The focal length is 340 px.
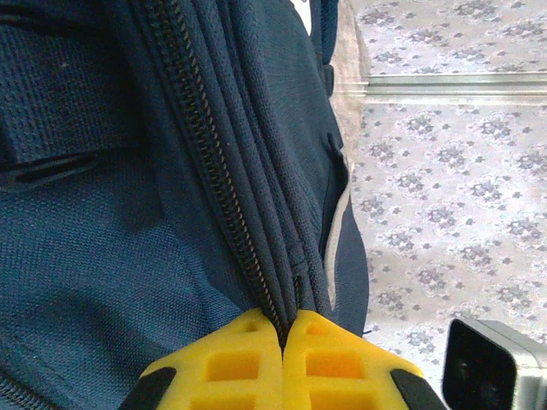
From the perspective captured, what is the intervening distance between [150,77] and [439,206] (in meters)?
0.673

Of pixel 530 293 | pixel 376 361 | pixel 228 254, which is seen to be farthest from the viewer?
pixel 530 293

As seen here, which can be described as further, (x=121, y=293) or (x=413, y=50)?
(x=413, y=50)

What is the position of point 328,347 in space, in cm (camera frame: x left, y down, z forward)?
(-1.2, 3.0, 7.1)

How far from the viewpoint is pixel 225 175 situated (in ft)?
0.258

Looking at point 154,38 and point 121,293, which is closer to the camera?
point 154,38

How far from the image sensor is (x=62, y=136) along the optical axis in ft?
0.254

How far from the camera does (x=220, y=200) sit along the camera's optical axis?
0.081 meters

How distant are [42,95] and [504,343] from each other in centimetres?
15.6

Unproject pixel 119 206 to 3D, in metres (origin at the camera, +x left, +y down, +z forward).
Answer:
(0.045, 0.000, 0.099)

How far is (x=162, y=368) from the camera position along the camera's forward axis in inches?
2.50

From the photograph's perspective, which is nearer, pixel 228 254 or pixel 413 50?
pixel 228 254

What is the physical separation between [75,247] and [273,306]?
0.055 m

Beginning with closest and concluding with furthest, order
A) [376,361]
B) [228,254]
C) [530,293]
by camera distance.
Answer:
1. [376,361]
2. [228,254]
3. [530,293]

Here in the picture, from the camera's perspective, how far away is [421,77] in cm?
65.8

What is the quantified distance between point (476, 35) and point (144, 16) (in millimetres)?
592

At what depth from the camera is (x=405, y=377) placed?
60 mm

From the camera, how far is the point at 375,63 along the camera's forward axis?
2.125ft

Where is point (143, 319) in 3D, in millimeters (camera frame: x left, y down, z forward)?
(40, 36, 105)

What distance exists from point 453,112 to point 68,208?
2.367ft

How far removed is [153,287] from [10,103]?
0.063 m

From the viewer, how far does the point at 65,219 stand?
8.7 centimetres

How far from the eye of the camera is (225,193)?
80 millimetres
